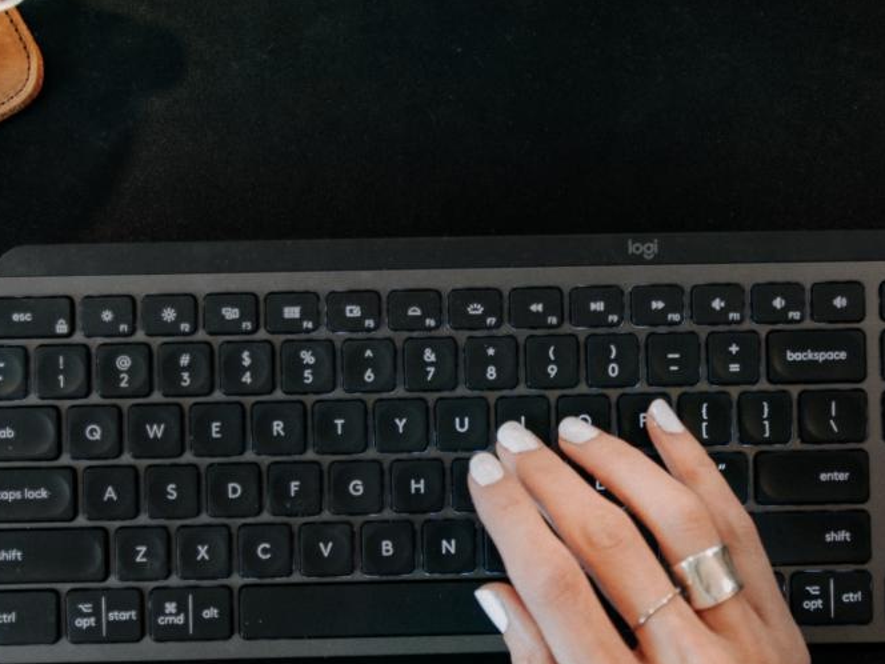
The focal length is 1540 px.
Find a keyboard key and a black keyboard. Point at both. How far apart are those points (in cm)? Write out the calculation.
Keyboard key: at (360, 610), depth: about 49.6 cm
Black keyboard: at (753, 342), depth: about 50.0 cm
Difference in the image plane: about 15.4 cm
Depth difference = 50.0 - 49.6 = 0.4 cm
Distance = sqrt(difference in the image plane^2 + depth difference^2) = sqrt(15.4^2 + 0.4^2) = 15.4 cm
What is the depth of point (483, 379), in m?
0.50
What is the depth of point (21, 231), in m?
0.52
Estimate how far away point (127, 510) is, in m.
0.50
